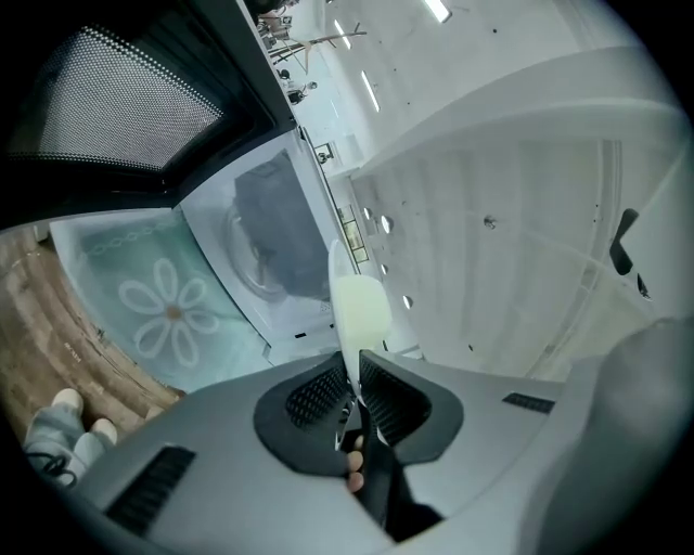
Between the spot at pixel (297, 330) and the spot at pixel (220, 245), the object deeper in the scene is the spot at pixel (297, 330).
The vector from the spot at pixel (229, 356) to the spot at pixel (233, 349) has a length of 1.6 cm.
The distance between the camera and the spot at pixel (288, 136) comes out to 16.3 cm.
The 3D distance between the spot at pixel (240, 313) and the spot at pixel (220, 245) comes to 13.7 cm.
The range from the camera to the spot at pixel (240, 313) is 28.6 cm.
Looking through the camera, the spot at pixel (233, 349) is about 23.9 cm away.
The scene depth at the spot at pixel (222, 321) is 24.0 cm.
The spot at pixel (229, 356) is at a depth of 22.5 cm.
